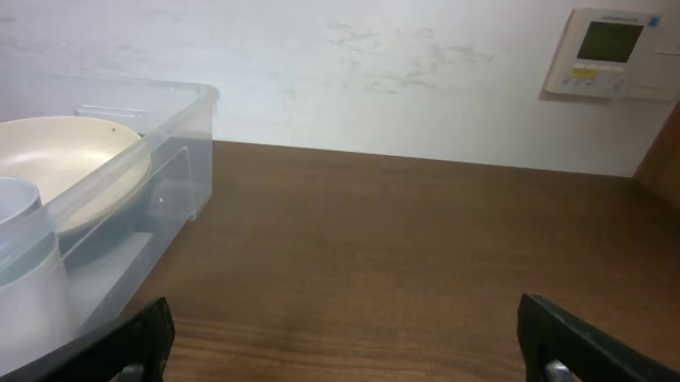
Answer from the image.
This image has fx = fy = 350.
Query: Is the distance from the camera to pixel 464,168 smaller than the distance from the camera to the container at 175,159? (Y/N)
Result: N.
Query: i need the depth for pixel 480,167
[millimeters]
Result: 613
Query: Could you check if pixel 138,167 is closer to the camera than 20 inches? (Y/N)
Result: Y.
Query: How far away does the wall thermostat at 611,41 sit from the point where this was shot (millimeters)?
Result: 505
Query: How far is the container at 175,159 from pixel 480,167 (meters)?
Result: 0.501
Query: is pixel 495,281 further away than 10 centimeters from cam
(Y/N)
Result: Y.
